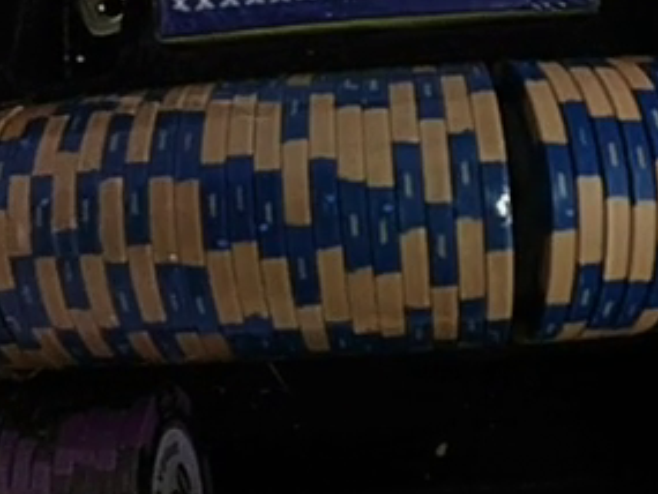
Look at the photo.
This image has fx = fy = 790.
Give me the range from the camera to the surface at 617,282.
1) 19.6 cm
2) 6.2 cm
3) 13.4 cm
4) 9.1 cm
4
Is the surface at 47,51 farther from the camera than the surface at 86,201, or is it the other way around?
1) the surface at 47,51
2) the surface at 86,201
1
What's the depth of the surface at 218,192 in this frame?
1) 5.3 cm
2) 9.3 cm
2
What is the distance between the camera and the surface at 331,238?
1) 13.8 cm
2) 21.0 cm
3) 31.8 cm
4) 9.1 cm
4
How far is the surface at 492,425 from me, looking through this camera?
1) 13.2 cm
2) 18.9 cm
1
